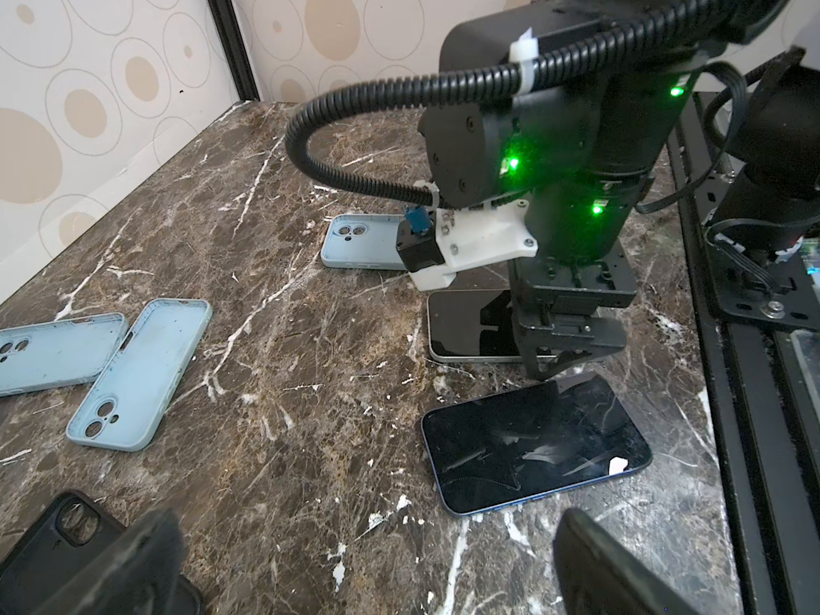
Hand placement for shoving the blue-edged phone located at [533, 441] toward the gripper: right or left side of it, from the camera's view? right
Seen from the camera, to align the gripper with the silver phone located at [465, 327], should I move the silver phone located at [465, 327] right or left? left
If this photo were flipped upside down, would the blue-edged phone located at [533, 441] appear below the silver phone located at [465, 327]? no
